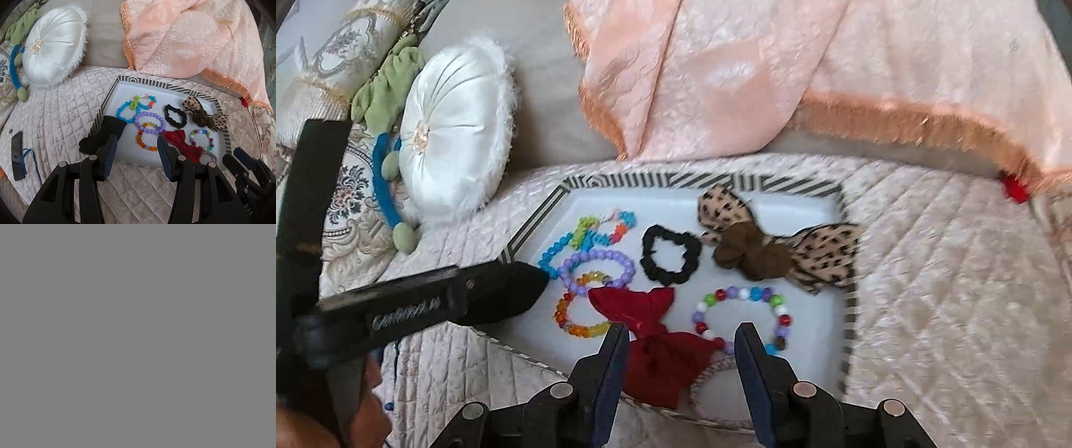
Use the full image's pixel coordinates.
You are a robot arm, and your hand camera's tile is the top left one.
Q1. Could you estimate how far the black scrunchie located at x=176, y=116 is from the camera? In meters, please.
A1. Approximately 0.263 m.

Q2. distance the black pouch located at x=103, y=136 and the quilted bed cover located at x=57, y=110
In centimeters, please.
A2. It comes to 20.8 cm.

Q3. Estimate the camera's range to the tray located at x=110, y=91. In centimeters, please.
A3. Its depth is about 25.9 cm.

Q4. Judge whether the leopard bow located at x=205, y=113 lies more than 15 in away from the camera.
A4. No

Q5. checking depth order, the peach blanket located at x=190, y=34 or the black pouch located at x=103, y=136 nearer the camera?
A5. The black pouch is nearer the lens.

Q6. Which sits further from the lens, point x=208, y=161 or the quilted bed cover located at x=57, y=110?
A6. The quilted bed cover located at x=57, y=110 is farther.

